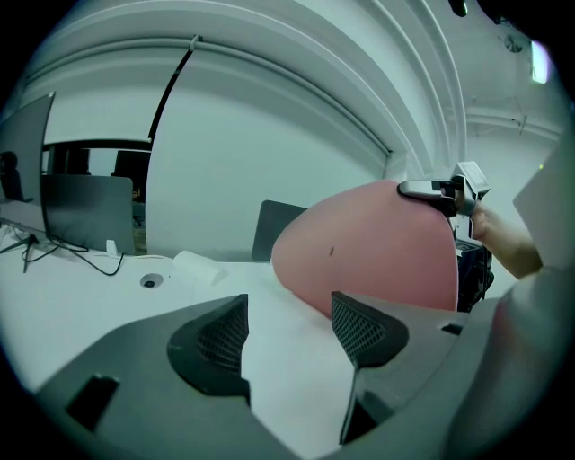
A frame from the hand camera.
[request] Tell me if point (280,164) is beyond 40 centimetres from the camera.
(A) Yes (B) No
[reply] A
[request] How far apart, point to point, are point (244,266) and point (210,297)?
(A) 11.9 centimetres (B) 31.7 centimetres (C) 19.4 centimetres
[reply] C
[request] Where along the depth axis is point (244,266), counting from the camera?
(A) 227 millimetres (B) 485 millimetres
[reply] B
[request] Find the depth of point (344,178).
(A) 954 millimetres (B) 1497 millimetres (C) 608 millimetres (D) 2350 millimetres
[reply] A
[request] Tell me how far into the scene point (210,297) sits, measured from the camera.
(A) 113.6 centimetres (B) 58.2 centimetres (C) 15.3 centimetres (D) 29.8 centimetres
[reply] D
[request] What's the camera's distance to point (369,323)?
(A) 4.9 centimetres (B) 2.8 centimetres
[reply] A
